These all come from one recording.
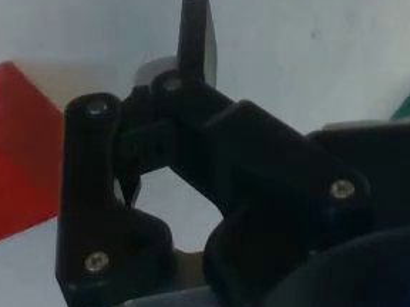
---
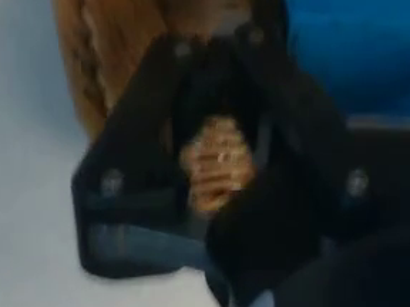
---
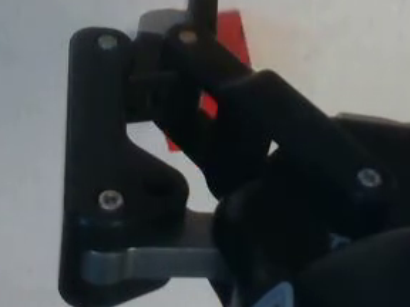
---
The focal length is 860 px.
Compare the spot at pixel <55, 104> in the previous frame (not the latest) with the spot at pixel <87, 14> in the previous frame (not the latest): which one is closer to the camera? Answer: the spot at pixel <87, 14> in the previous frame (not the latest)
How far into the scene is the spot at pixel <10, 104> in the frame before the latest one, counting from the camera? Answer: 0.36 meters
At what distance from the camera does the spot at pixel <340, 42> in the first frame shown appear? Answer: 0.36 meters
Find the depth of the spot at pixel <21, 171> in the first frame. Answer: 0.34 meters
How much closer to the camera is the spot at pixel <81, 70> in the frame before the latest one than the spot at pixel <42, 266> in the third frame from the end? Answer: 0.19 meters
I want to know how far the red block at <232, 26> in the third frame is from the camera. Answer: 0.44 meters
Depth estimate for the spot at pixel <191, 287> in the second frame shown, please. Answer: 0.44 meters
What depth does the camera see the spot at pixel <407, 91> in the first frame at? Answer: 0.39 meters
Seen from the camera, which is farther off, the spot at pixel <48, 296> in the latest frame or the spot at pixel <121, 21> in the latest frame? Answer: the spot at pixel <48, 296> in the latest frame
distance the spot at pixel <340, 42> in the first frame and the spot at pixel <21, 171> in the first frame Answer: 0.14 meters
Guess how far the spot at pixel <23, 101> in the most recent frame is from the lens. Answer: 0.48 meters
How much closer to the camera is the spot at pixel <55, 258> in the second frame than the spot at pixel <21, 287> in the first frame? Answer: 0.07 meters
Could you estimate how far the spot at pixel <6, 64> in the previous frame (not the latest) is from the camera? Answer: 0.35 meters
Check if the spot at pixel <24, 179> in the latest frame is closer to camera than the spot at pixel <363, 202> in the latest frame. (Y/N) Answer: N
